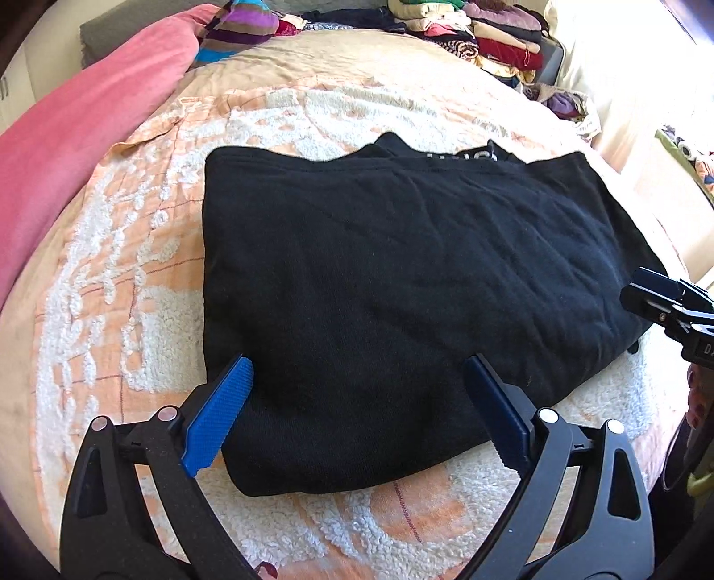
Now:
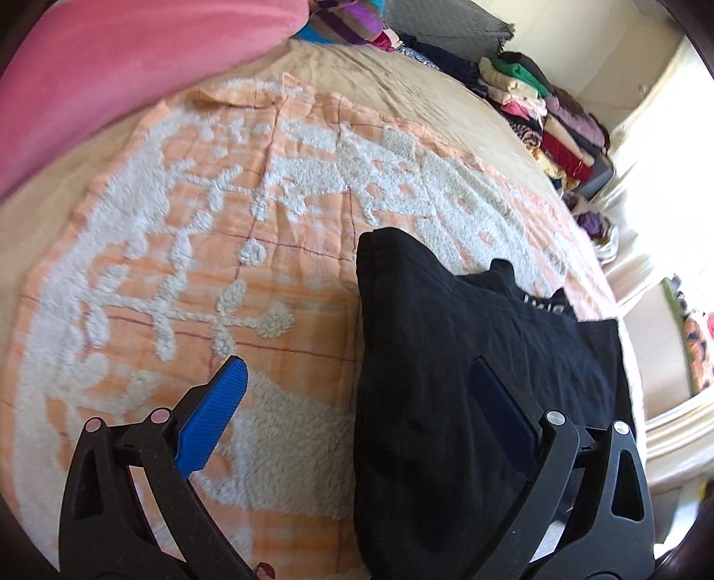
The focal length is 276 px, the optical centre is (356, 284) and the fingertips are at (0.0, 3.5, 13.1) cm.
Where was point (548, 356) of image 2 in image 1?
[465, 194]
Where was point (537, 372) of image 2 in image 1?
[443, 208]
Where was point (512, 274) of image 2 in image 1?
[401, 140]
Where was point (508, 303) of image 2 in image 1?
[389, 161]
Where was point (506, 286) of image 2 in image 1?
[387, 149]
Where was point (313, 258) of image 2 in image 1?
[198, 204]
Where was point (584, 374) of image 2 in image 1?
[543, 207]
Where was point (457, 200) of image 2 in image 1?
[345, 115]
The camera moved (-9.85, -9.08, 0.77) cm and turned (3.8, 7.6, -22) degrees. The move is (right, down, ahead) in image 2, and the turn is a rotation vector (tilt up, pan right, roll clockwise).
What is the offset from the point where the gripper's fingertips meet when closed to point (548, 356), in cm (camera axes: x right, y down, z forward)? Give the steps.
Match in image 1: (465, 194)
Lens distortion: too large to triangulate
Depth ≈ 19.6 cm
Right of the camera ≈ 17.2 cm
Down from the camera ≈ 6.4 cm
From the fingertips = (right, down, depth) − fingertips = (17.2, 6.4, 19.6) − (0.0, 3.5, 13.1) = (17.2, 2.9, 6.5) cm
If I closed now, would that point be between the fingertips? no
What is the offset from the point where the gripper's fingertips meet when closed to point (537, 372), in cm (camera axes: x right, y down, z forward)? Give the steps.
Match in image 1: (443, 208)
Lens distortion: too large to triangulate
Depth ≈ 17.8 cm
Right of the camera ≈ 14.6 cm
Down from the camera ≈ 7.1 cm
From the fingertips = (right, down, depth) − fingertips = (14.6, 7.1, 17.8) − (0.0, 3.5, 13.1) = (14.6, 3.6, 4.7) cm
If I closed now, would that point be between the fingertips? no
